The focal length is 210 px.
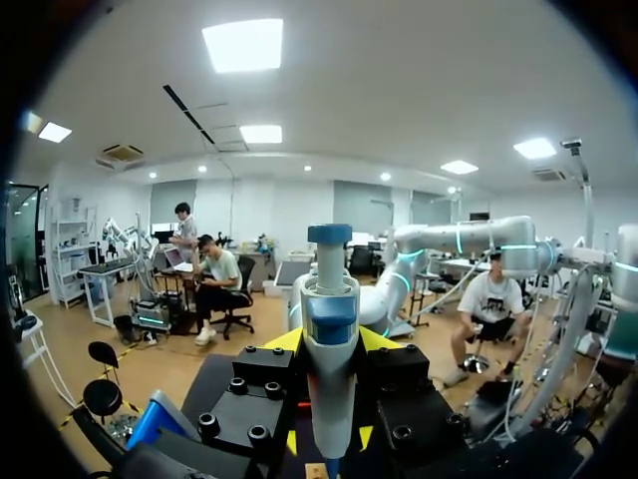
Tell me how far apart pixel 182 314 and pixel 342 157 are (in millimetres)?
3768

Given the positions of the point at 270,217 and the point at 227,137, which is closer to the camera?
the point at 227,137

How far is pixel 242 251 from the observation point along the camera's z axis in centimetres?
376.2

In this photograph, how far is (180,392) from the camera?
41.88 inches

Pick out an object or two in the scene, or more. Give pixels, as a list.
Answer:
- pipette [330, 339]

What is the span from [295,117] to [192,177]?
3667 millimetres

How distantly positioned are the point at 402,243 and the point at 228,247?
4391 millimetres

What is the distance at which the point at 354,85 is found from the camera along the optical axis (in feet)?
5.164

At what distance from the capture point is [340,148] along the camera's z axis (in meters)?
3.389

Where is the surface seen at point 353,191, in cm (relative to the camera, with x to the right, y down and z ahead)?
(65.3, -155.9, 549.7)

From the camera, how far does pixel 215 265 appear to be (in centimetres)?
209.3

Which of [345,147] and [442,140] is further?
[345,147]

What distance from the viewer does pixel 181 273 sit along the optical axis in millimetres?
1888

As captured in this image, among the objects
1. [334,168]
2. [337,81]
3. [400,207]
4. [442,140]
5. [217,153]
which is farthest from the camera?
[400,207]

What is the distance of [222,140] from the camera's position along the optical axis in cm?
273.8

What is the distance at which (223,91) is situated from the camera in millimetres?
1484

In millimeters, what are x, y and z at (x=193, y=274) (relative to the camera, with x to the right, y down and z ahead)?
(-1472, 278, 1962)

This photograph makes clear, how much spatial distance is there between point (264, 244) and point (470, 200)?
6456 millimetres
